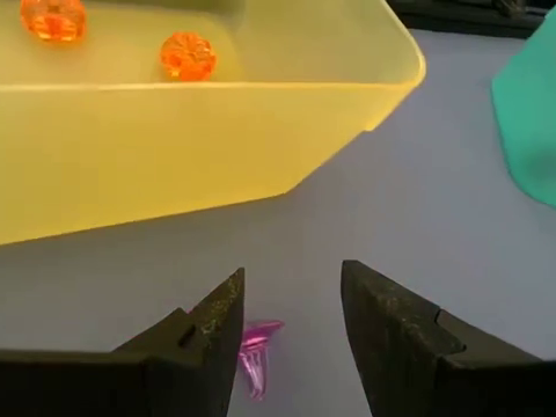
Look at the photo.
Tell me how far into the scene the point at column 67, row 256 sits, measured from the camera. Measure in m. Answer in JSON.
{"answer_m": 0.111}

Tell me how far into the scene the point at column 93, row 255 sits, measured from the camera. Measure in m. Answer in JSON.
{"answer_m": 0.114}

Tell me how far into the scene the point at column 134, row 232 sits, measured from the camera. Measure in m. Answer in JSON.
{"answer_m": 0.123}

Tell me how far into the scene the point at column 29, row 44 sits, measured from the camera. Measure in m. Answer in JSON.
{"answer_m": 0.139}

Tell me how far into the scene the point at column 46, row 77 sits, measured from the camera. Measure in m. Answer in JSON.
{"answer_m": 0.136}

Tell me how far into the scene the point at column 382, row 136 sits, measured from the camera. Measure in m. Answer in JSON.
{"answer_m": 0.204}

